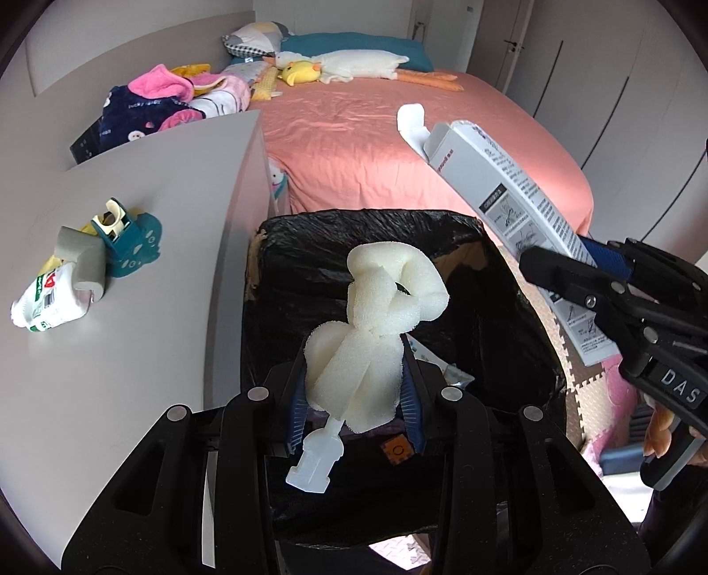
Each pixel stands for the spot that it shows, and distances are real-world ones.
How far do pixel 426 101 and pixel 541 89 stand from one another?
1568mm

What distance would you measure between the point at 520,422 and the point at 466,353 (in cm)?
40.3

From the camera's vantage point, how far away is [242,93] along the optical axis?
0.757 metres

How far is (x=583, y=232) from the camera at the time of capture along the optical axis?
1.084 metres

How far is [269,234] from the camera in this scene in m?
0.339

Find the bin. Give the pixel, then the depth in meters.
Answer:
(494,317), 0.347 meters

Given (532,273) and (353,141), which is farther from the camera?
(353,141)

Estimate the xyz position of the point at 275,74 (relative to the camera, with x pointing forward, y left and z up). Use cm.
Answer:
(113.3, 43.7, 113.7)

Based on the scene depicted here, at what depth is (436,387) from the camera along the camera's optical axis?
0.264 ft

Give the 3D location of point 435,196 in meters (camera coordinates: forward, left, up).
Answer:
(0.901, -0.279, 0.303)

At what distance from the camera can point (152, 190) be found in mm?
244

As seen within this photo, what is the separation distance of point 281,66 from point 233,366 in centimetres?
162.9

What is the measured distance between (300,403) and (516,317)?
0.308 meters

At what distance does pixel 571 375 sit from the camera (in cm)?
88.1

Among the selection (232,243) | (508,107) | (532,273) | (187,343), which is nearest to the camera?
(532,273)

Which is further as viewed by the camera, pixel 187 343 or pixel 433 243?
pixel 433 243

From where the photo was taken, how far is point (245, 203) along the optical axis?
297mm

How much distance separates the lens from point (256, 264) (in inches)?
12.86
